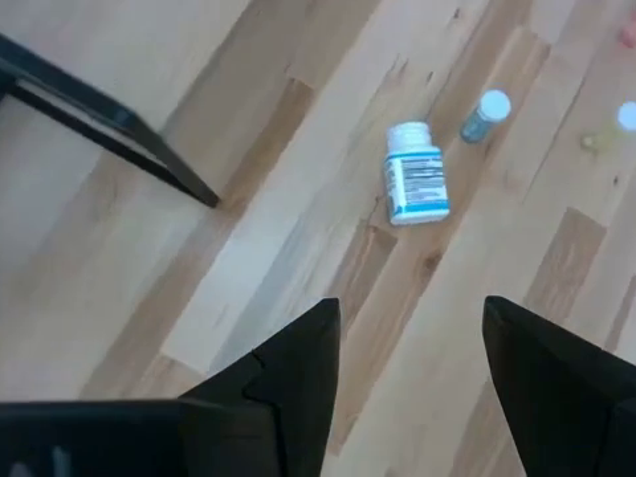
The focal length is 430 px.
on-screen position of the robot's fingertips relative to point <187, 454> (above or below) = above
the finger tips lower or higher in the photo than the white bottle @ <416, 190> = lower
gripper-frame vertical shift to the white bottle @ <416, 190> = down by 2.7 cm
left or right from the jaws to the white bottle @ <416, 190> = right
